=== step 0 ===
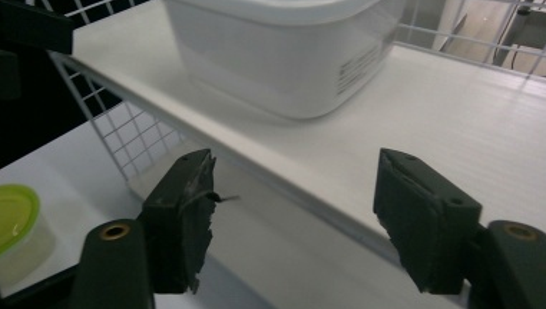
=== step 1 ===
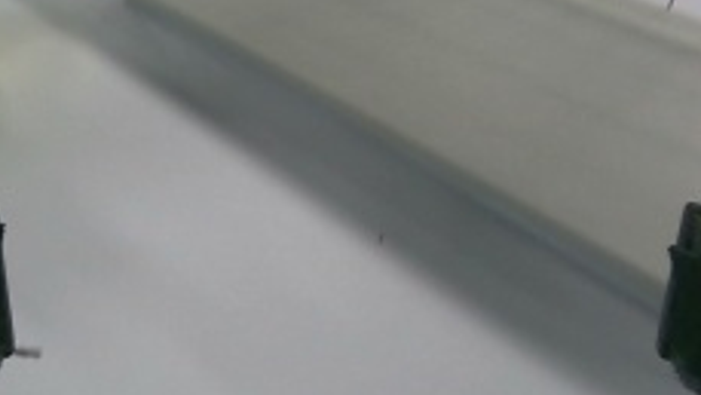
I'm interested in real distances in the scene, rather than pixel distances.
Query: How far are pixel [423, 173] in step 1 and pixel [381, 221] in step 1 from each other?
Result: around 33 millimetres
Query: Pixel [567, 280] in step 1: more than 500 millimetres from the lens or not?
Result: no
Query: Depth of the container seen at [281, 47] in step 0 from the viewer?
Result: around 134 millimetres
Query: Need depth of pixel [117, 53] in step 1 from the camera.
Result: around 357 millimetres
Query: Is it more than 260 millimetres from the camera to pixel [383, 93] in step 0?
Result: no
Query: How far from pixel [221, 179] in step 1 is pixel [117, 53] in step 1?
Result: around 118 millimetres
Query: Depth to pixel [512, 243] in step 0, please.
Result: around 62 millimetres
